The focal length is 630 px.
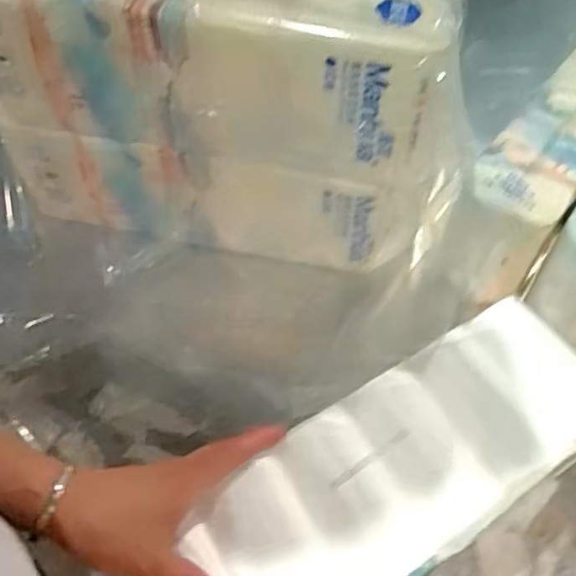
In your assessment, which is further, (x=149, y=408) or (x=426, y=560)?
(x=149, y=408)

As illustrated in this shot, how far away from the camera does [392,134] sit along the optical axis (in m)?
0.506

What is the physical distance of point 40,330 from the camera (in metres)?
0.609

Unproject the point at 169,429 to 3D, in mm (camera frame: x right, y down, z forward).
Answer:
(-98, 119, 565)

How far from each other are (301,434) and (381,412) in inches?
2.46

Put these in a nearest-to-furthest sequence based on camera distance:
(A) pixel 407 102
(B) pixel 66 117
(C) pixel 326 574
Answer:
(C) pixel 326 574 → (A) pixel 407 102 → (B) pixel 66 117

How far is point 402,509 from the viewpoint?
17.22 inches

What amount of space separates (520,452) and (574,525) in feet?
0.391

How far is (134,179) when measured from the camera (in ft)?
2.000

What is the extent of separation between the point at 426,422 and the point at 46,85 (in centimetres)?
40.9

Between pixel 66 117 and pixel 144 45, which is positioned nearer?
pixel 144 45

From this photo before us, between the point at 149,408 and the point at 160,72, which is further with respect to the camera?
the point at 149,408

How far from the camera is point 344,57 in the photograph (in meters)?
0.464

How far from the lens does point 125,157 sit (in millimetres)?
591

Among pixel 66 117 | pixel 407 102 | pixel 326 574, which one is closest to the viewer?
pixel 326 574

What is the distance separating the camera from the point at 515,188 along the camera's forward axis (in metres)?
0.554

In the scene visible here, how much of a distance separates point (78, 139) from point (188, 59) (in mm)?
145

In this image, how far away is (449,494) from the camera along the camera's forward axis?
0.441 meters

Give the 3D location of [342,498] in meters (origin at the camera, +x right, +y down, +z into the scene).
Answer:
(0.039, 0.143, 0.439)

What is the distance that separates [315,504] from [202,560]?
3.11 inches

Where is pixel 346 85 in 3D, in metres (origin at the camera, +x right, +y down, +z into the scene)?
(0.047, -0.159, 0.483)

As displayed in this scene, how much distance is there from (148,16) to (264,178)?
6.60 inches

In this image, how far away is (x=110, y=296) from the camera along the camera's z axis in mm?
610
